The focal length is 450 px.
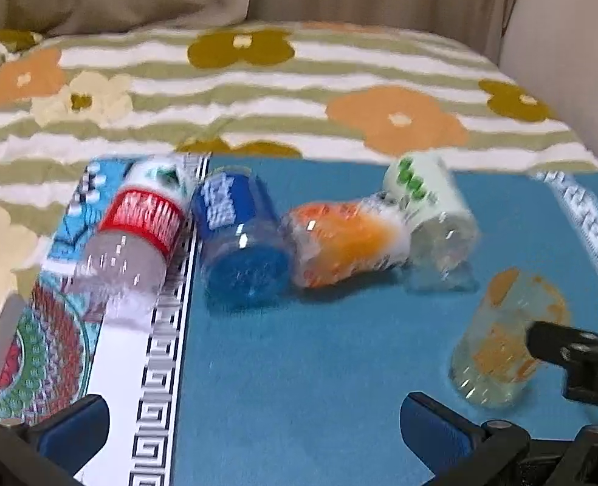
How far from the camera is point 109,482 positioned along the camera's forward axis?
23.1 cm

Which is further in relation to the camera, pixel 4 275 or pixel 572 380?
pixel 4 275

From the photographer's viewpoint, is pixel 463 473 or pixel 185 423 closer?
pixel 463 473

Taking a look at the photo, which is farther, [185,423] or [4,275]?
[4,275]

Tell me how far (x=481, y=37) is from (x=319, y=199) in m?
1.296

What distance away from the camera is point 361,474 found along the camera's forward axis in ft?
0.829

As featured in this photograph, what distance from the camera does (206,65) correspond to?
101.0 centimetres

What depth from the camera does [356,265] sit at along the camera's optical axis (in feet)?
1.078

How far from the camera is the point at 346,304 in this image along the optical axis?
13.45 inches

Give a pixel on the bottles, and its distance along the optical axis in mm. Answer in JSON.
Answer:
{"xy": [239, 232], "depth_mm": 305}

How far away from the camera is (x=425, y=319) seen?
338 millimetres

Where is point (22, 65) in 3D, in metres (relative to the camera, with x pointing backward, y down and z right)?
(-1.024, -0.521, -0.748)

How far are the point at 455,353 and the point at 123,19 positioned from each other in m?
1.393

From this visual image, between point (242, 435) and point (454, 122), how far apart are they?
2.720 feet

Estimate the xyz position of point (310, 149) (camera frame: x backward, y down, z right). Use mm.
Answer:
(-802, -168, 21)

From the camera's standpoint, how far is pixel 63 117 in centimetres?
85.5

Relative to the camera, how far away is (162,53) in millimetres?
1038

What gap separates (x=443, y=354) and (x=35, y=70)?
118.9cm
